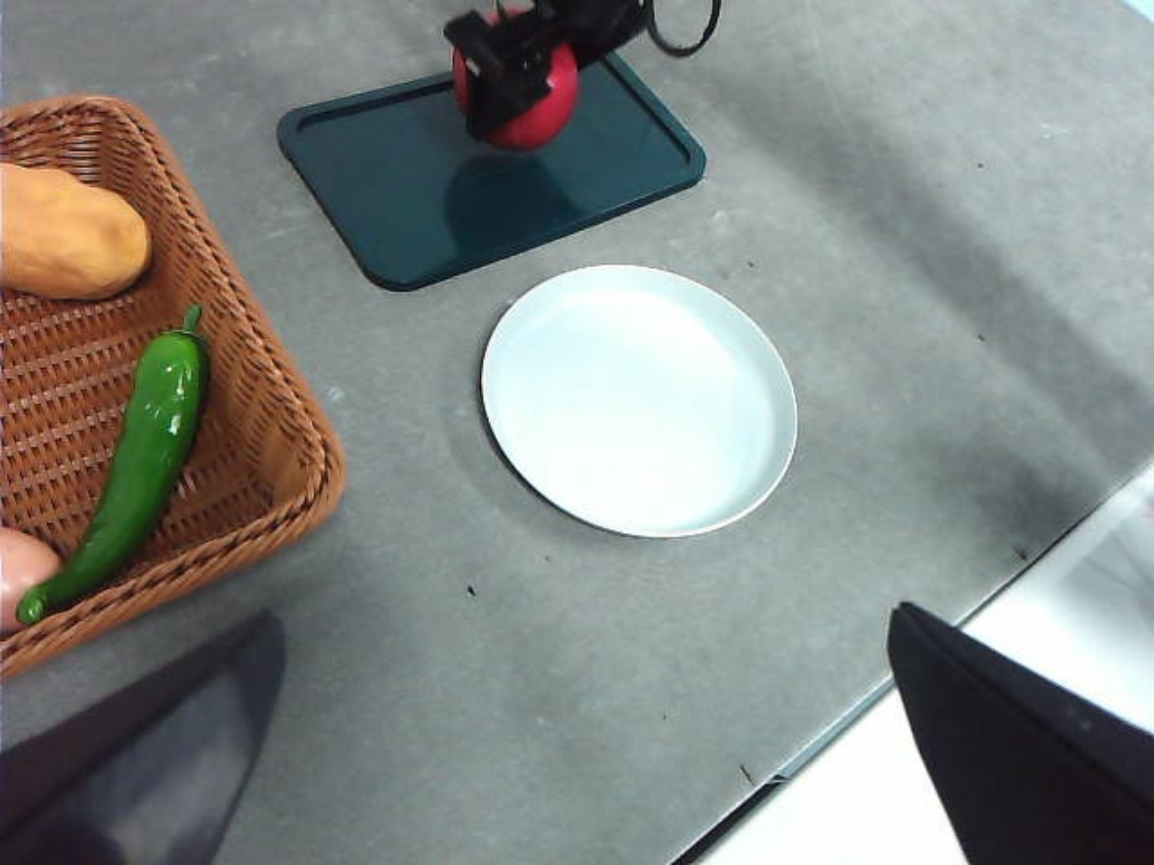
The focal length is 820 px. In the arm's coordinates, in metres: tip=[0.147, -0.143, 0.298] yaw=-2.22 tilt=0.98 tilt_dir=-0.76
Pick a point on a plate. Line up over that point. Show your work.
Plate: at (639, 397)
Spot straight below the gripper: below the picture
Offset right in the picture ≈ 0.069 m
Offset up in the picture ≈ 0.251 m
Picture right, in the arm's axes = (cos(yaw), sin(yaw)) = (cos(-2.22), sin(-2.22)) = (-0.605, -0.797)
Picture up, in the arm's axes = (-sin(yaw), cos(yaw)) = (0.797, -0.605)
Move = offset right * picture right + offset up * picture up = 0.069 * (-0.605, -0.797) + 0.251 * (0.797, -0.605) = (0.158, -0.207) m
Target = tip + move = (0.147, -0.143) + (0.158, -0.207) = (0.305, -0.350) m
Length of the move = sqrt(0.158^2 + (-0.207)^2) = 0.260 m
Lined up before the move (within 0.02 m)? 0.260 >= 0.02, so no
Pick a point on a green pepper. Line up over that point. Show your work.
Green pepper: at (163, 415)
Spot straight below the gripper: below the picture
Offset right in the picture ≈ -0.169 m
Offset up in the picture ≈ 0.183 m
Picture right, in the arm's axes = (cos(yaw), sin(yaw)) = (cos(-2.22), sin(-2.22)) = (-0.605, -0.797)
Picture up, in the arm's axes = (-sin(yaw), cos(yaw)) = (0.797, -0.605)
Move = offset right * picture right + offset up * picture up = -0.169 * (-0.605, -0.797) + 0.183 * (0.797, -0.605) = (0.248, 0.024) m
Target = tip + move = (0.147, -0.143) + (0.248, 0.024) = (0.395, -0.119) m
Length of the move = sqrt(0.248^2 + 0.024^2) = 0.249 m
Lined up before the move (within 0.02 m)? 0.249 >= 0.02, so no
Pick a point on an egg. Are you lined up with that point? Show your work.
Egg: at (29, 559)
Spot straight below the gripper: below the picture
Offset right in the picture ≈ -0.202 m
Offset up in the picture ≈ 0.107 m
Picture right, in the arm's axes = (cos(yaw), sin(yaw)) = (cos(-2.22), sin(-2.22)) = (-0.605, -0.797)
Picture up, in the arm's axes = (-sin(yaw), cos(yaw)) = (0.797, -0.605)
Move = offset right * picture right + offset up * picture up = -0.202 * (-0.605, -0.797) + 0.107 * (0.797, -0.605) = (0.207, 0.096) m
Target = tip + move = (0.147, -0.143) + (0.207, 0.096) = (0.354, -0.047) m
Length of the move = sqrt(0.207^2 + 0.096^2) = 0.228 m
Lined up (within 0.02 m)? 0.228 >= 0.02, so no
